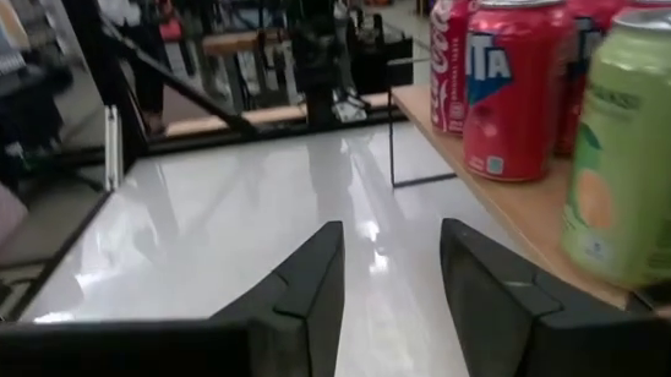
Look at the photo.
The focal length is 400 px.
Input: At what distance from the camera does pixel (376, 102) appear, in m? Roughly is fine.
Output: approximately 0.80 metres
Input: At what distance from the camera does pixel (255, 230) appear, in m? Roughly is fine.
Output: approximately 0.51 metres
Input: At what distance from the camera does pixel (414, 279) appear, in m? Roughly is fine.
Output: approximately 0.41 metres
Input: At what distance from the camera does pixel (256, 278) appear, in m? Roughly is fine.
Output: approximately 0.44 metres
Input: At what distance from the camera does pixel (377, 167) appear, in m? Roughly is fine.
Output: approximately 0.62 metres
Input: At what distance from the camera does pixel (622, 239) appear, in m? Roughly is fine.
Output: approximately 0.18 metres
